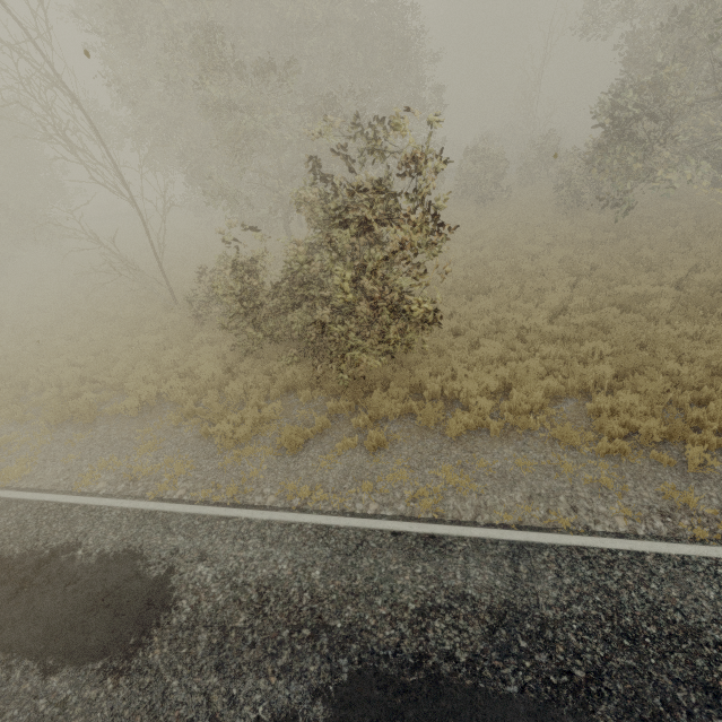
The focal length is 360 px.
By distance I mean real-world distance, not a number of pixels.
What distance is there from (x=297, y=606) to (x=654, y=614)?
465 cm

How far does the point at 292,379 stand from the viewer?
9855mm

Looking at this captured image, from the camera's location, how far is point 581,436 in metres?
7.15

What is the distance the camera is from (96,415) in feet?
32.7

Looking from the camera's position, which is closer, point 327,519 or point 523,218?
point 327,519

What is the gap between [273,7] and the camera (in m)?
15.2

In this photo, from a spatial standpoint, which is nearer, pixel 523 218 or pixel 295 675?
pixel 295 675

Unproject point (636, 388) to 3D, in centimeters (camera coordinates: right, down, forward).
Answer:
(602, 60, 790)

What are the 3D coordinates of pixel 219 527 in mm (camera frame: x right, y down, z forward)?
(-2512, 2960, 6418)

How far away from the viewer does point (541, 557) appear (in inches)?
209

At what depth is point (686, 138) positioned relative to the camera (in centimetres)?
1362

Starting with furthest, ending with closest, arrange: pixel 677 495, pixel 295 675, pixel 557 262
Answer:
pixel 557 262, pixel 677 495, pixel 295 675

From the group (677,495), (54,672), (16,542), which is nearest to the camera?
(54,672)

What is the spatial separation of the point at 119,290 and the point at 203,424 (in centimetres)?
1303

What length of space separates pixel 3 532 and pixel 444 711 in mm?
8283

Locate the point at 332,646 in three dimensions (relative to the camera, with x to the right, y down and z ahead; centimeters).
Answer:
(-37, 370, 467)

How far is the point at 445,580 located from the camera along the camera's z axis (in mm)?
5189

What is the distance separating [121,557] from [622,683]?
7302mm

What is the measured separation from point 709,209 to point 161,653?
78.9ft

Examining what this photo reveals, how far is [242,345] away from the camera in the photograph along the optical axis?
1039cm

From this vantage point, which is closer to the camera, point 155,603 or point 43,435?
point 155,603

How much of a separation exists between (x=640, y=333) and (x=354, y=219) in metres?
8.05

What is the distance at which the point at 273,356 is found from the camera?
430 inches
